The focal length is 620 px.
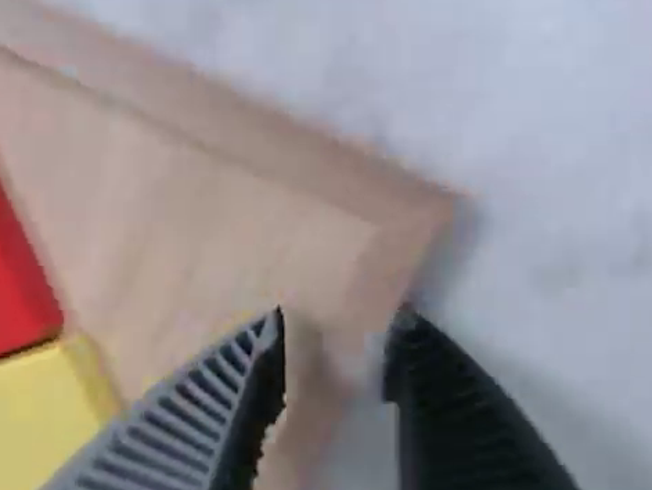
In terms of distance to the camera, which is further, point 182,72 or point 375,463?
point 375,463

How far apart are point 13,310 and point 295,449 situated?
76 mm

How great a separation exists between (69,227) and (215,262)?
0.123 feet

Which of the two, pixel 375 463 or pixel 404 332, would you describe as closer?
pixel 404 332

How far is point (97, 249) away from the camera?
151mm

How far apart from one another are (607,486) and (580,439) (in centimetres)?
1.3

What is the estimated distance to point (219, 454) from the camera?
0.090 m

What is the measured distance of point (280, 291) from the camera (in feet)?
0.474

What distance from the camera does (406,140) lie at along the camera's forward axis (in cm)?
12.7

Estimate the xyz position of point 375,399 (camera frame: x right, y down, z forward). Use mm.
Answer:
(12, 36, 147)

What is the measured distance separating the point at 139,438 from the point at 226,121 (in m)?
0.067

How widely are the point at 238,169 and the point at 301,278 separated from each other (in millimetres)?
28

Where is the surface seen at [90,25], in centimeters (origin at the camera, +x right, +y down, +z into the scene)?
(-5.0, -4.7, 13.2)

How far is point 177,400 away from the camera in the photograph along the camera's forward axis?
0.326 ft

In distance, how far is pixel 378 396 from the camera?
0.480 feet

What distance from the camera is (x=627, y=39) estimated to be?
0.372ft

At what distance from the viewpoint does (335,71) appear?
126mm

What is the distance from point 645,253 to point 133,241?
0.112m

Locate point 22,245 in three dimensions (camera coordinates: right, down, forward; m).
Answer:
(-0.074, 0.000, 0.152)

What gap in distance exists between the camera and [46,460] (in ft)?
0.542

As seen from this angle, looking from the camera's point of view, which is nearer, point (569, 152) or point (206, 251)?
point (569, 152)
